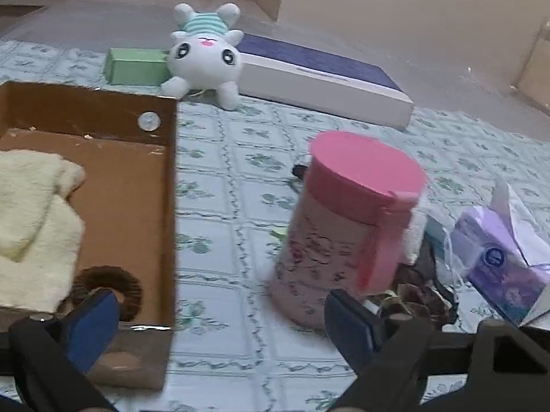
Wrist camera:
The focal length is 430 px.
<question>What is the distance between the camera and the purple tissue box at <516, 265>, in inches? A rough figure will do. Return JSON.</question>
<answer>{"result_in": 14}</answer>
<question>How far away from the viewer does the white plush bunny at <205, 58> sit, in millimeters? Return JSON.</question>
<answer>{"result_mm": 657}</answer>
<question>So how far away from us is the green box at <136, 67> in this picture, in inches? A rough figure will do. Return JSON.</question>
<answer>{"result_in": 27}</answer>
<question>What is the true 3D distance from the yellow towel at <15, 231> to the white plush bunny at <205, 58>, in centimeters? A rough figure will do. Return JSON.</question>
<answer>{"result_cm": 45}</answer>
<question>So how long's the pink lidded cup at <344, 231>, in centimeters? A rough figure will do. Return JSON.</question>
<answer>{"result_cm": 16}</answer>
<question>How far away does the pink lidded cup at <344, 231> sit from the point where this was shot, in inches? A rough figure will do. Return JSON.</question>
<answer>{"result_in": 11}</answer>
